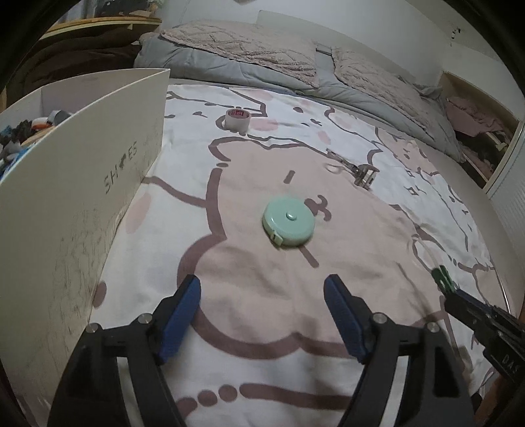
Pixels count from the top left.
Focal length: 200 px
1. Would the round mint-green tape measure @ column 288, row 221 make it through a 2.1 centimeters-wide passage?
No.
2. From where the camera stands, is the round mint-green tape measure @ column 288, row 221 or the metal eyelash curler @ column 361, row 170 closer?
The round mint-green tape measure is closest.
